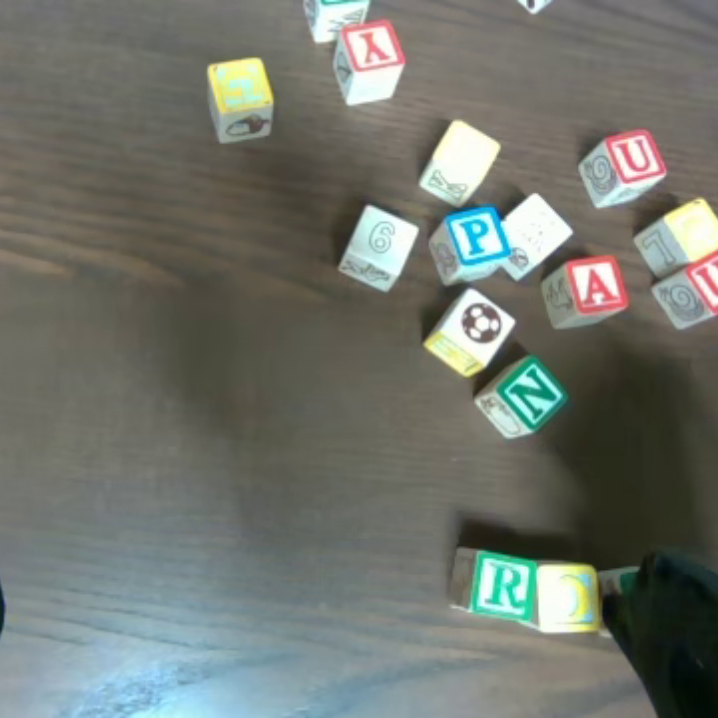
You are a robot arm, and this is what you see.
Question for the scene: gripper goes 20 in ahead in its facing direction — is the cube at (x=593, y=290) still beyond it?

No

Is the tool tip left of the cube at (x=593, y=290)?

Yes

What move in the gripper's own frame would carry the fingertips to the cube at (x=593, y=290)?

5.9 in right, 1.8 in down, 9.9 in forward

